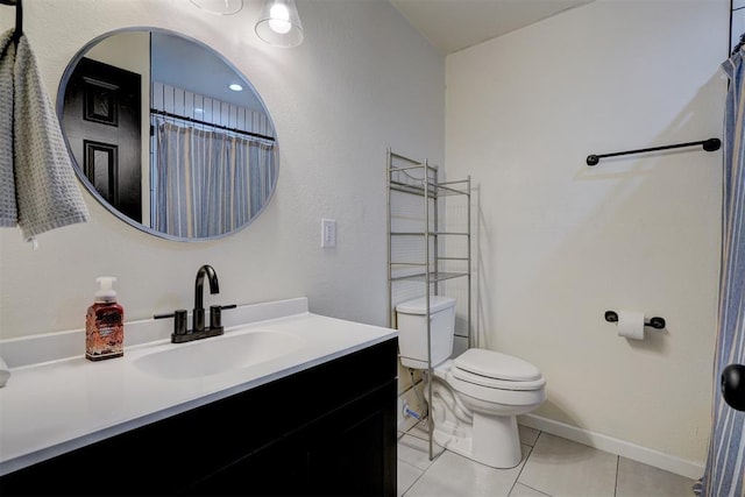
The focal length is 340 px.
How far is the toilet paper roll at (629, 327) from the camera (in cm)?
169.5
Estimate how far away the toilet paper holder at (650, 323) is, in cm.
168.5
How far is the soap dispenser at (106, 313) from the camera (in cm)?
82.7
